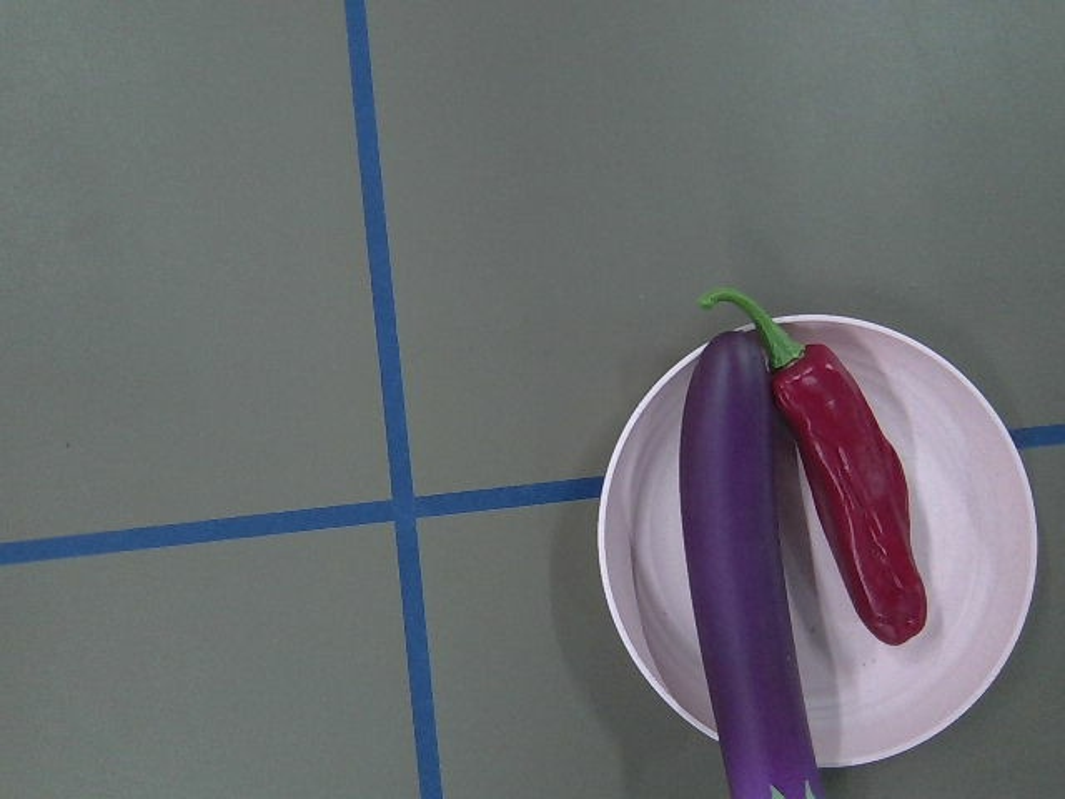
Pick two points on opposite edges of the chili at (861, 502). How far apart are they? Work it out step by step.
Physical span ≈ 15.6 cm
Edge pixels: (765, 311), (923, 625)
Apparent span = √((923 - 765)² + (625 - 311)²) = 352 px
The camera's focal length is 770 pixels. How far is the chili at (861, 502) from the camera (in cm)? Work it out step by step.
Depth = focal length × physical span / apparent span = 770 × 15.6 / 352 = 34.1 cm
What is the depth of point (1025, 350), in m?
0.39
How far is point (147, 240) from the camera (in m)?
0.37
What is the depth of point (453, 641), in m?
0.36
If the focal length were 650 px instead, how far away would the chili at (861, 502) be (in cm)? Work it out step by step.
Depth = focal length × physical span / apparent span = 650 × 15.6 / 352 = 28.8 cm
